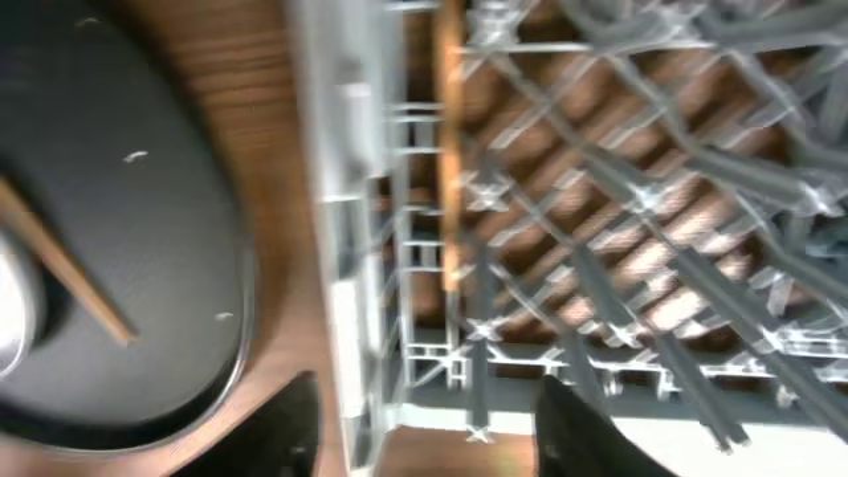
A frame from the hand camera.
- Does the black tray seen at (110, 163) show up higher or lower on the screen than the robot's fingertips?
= higher
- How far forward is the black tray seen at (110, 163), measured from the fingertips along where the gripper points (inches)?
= 7.4
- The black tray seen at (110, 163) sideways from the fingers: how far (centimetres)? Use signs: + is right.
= -19.4
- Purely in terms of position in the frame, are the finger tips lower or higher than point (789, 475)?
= higher
